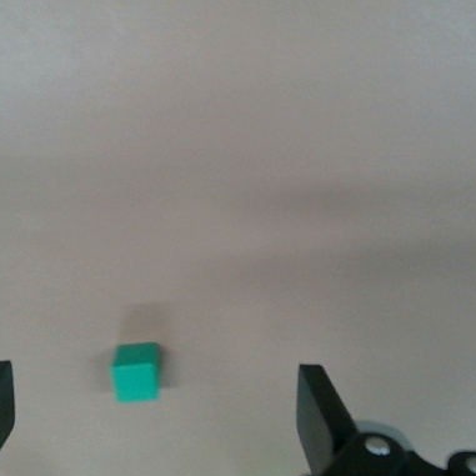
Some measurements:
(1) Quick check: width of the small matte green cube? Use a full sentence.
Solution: The real width of the small matte green cube is roughly 5.5 centimetres.
